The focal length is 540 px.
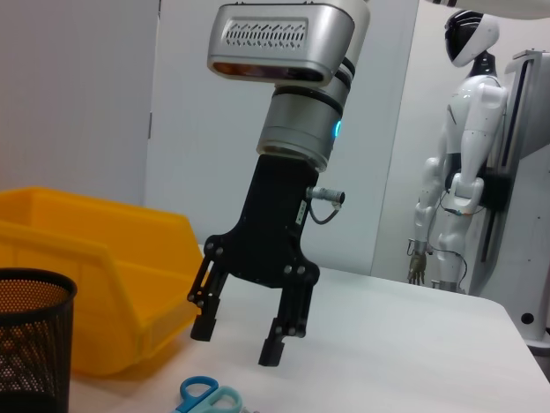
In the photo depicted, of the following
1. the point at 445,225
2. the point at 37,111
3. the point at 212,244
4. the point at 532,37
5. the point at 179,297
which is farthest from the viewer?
the point at 532,37

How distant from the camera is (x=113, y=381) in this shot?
448 millimetres

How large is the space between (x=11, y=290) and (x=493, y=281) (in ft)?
6.513

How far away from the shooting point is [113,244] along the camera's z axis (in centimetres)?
55.7

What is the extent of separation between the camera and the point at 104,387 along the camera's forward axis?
0.439m

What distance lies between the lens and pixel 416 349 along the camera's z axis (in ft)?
1.949

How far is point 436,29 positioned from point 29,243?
7.666 ft

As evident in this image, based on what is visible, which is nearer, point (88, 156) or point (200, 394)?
point (200, 394)

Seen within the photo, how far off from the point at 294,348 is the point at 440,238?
149.7cm

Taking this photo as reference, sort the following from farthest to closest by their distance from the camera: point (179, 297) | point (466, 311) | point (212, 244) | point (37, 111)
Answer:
point (466, 311), point (37, 111), point (179, 297), point (212, 244)

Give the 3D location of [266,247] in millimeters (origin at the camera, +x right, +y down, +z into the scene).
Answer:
(-6, 31, 401)

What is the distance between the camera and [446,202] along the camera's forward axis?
1.928m

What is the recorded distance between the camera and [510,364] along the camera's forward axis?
23.25 inches

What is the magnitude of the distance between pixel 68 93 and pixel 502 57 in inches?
87.33

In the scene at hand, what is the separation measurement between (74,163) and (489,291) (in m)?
1.787

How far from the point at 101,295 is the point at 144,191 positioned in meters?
0.517

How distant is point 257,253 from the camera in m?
0.403

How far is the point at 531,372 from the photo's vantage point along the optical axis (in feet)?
1.885

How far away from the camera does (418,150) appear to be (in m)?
2.515

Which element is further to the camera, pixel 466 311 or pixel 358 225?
pixel 358 225

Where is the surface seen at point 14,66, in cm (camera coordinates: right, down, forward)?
(-27.5, -14.8, 57.1)

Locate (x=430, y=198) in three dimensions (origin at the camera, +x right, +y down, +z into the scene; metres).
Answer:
(0.661, -0.036, 2.300)

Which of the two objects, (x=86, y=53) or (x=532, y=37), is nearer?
(x=86, y=53)
